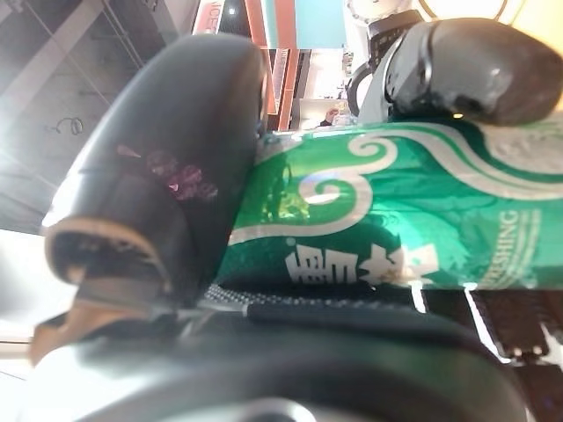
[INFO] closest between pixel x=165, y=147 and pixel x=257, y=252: pixel x=165, y=147
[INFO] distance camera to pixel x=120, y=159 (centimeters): 5
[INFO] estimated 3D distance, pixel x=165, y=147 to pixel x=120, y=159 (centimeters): 1
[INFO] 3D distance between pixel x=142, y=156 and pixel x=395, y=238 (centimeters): 6
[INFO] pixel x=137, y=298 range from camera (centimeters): 5
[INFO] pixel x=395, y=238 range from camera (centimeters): 6
